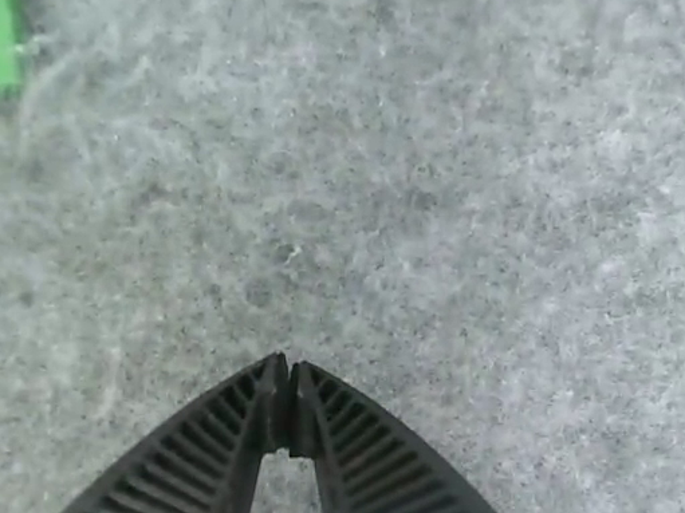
sensor-to-surface at (213, 241) distance - 13.9 cm.
sensor-to-surface at (500, 213) distance - 15.0 cm.
sensor-to-surface at (542, 177) distance - 15.3 cm.
sensor-to-surface at (165, 482) distance - 8.9 cm.
sensor-to-surface at (569, 60) distance - 15.7 cm.
sensor-to-surface at (654, 441) distance - 14.9 cm.
the surface at (388, 426) camera distance - 10.3 cm.
